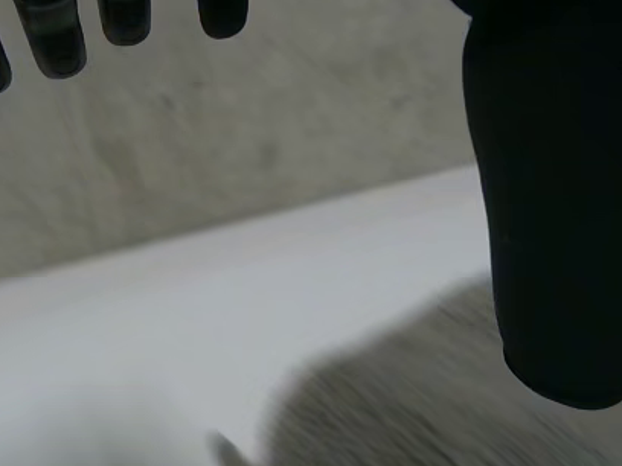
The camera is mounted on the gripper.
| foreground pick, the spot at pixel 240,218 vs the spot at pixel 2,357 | The spot at pixel 2,357. |
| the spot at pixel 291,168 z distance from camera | 0.744 meters. |
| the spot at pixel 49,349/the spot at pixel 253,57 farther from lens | The spot at pixel 253,57. |
